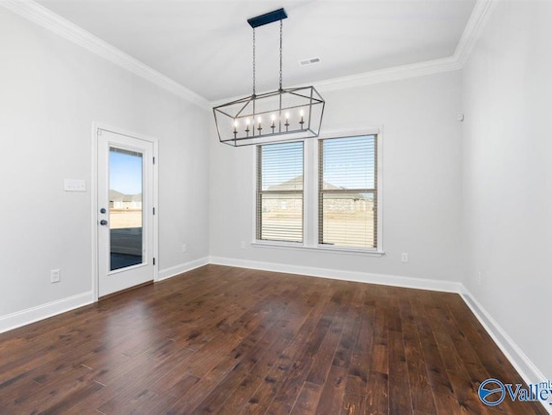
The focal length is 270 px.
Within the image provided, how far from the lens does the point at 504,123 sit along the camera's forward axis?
2325 mm

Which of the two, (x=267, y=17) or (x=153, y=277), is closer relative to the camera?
(x=267, y=17)

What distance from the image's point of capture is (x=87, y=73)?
10.4 ft

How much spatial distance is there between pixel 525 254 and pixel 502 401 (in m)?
0.97

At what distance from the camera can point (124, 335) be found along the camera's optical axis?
2438 mm

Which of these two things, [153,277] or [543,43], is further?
[153,277]

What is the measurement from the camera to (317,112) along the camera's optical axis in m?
4.51

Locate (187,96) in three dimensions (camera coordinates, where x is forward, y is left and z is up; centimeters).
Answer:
(469, 155, 193)

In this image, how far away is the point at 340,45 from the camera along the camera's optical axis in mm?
3340

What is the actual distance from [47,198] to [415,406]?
365 cm

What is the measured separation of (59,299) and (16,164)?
1.47m

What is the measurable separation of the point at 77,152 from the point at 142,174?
36.5 inches

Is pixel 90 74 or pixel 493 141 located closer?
pixel 493 141

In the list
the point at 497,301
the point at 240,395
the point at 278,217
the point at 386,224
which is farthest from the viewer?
the point at 278,217

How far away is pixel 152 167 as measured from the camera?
405cm

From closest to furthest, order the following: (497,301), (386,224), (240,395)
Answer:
(240,395) < (497,301) < (386,224)

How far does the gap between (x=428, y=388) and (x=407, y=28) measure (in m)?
3.41

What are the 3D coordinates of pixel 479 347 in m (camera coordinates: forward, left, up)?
(2.33, -1.71, -1.18)

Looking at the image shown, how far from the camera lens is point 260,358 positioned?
213cm

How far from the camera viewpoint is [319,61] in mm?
3736

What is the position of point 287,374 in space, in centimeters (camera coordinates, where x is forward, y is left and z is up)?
(193, -8, -118)

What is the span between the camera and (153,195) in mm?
4085

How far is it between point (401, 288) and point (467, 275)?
82 cm
